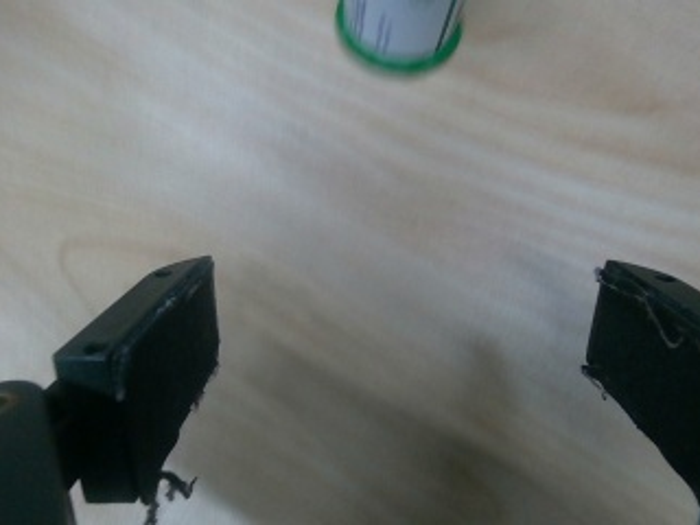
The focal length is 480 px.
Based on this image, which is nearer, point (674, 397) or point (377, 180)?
point (674, 397)

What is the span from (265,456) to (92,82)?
112mm

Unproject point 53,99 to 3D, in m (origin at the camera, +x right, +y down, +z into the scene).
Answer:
(-0.083, -0.045, 0.132)

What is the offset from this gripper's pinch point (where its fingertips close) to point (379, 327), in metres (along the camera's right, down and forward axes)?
(-0.003, 0.008, 0.007)

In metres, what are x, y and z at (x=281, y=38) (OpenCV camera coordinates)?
(-0.021, -0.068, 0.143)

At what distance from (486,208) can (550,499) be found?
7.4cm

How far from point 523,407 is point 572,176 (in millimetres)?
67

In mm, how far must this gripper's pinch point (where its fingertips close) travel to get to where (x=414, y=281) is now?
13

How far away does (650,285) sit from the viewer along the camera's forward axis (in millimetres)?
80

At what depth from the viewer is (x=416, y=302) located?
12.1 cm

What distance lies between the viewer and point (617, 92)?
0.477 ft

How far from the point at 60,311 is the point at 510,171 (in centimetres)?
12.4

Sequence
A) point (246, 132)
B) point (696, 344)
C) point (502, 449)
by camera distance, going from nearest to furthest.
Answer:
point (696, 344) < point (502, 449) < point (246, 132)

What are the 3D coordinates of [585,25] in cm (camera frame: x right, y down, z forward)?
(7.6, -7.7, 15.2)

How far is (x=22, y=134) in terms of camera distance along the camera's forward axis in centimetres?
12.9

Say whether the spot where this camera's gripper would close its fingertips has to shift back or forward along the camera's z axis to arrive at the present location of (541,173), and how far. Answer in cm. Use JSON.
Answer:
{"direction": "forward", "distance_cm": 2.3}

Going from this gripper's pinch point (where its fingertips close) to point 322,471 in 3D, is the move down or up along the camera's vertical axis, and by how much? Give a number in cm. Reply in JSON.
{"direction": "down", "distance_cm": 3.9}

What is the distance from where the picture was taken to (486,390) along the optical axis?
0.379 ft

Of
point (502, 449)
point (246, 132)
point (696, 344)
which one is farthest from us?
point (246, 132)

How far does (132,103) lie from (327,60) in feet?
0.187

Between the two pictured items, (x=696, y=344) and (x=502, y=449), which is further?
(x=502, y=449)

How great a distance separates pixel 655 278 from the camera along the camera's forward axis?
0.271 ft

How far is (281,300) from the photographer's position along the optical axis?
4.70 inches

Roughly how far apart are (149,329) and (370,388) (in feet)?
0.195

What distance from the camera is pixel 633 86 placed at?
14.6 cm

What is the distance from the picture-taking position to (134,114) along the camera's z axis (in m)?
0.132
